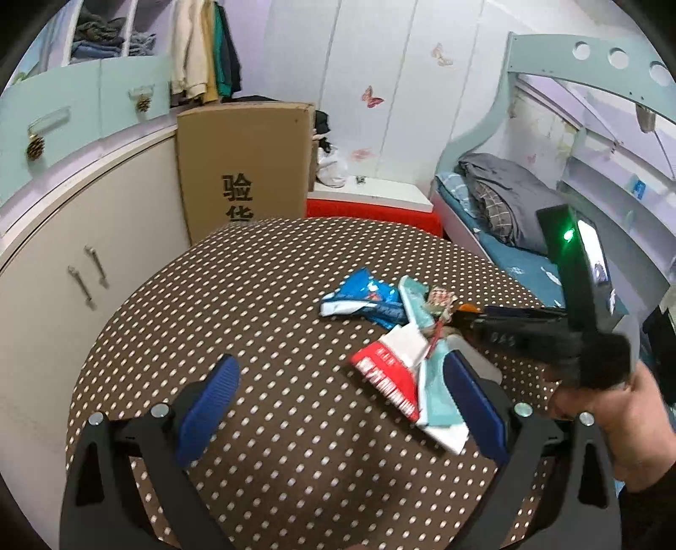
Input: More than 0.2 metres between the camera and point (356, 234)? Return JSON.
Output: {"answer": true}
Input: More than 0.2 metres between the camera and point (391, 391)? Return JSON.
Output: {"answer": false}
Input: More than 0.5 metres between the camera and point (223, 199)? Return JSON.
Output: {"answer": true}
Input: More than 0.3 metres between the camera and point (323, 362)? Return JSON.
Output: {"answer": false}
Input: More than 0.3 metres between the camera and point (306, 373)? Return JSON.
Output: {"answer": false}
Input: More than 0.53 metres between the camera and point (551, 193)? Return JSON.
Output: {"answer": true}
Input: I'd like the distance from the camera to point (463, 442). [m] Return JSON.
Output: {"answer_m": 0.142}
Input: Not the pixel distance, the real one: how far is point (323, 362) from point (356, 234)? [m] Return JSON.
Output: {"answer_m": 0.202}
